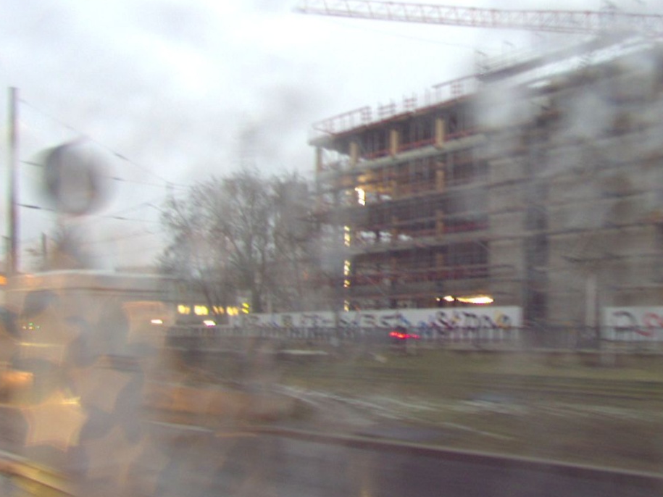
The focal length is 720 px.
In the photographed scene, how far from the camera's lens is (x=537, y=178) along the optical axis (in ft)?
180

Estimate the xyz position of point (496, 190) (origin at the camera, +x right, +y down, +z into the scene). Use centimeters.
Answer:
(1230, -418, 5302)

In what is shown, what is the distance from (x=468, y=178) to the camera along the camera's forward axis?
6538 cm

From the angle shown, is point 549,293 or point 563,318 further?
point 549,293

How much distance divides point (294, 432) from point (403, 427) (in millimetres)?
1793

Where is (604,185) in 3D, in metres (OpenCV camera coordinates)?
(18.62, -4.20, 47.95)

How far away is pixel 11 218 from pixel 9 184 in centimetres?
119

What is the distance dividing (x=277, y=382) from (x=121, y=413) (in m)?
5.65

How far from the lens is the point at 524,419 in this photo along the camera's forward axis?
1220cm

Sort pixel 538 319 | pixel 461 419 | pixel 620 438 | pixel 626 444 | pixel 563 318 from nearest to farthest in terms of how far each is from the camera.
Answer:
pixel 626 444
pixel 620 438
pixel 461 419
pixel 563 318
pixel 538 319

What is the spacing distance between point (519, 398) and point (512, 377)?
9.56 m

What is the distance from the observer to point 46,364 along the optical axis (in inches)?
820

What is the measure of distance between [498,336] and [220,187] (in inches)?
1280

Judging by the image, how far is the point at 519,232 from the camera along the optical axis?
53242 mm

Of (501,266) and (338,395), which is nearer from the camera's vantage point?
(338,395)

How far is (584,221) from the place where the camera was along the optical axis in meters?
46.1

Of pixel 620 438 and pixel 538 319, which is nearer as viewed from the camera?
pixel 620 438

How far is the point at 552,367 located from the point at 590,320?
70.0 ft

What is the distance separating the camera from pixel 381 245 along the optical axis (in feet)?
213

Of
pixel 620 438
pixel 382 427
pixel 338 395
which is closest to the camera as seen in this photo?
pixel 620 438

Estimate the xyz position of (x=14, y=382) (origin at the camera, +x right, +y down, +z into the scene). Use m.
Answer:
(-9.00, 3.79, 21.78)

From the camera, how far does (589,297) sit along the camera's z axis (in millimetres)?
44365

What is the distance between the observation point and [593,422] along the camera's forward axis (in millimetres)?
11387
